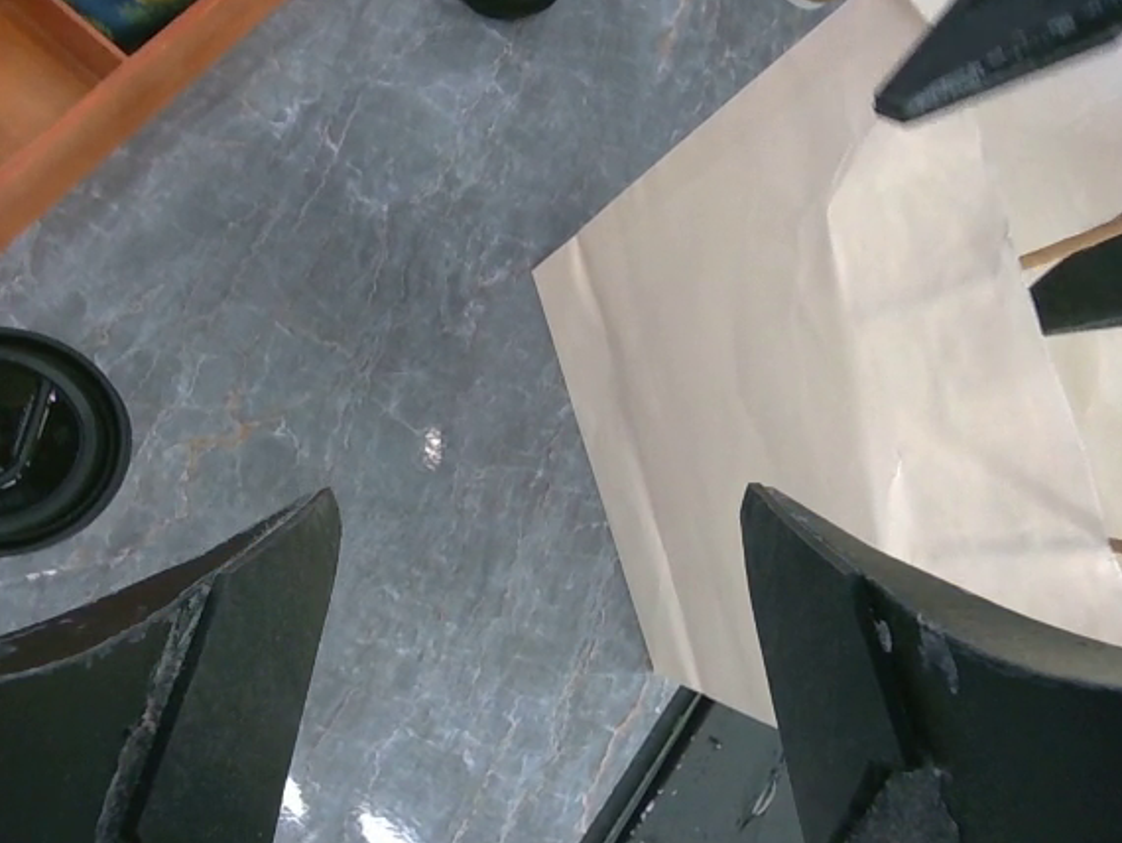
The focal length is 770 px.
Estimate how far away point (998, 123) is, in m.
0.26
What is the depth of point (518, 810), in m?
0.43
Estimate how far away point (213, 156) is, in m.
0.43
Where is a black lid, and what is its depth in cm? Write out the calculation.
Location: (16, 428)
Endpoints: (18, 331), (18, 552)
Apparent size = 552 - 331 = 221 px
Real size ≈ 8.5 cm
Distance = focal length * real size / apparent size = 770 * 8.5 / 221 = 29.6 cm
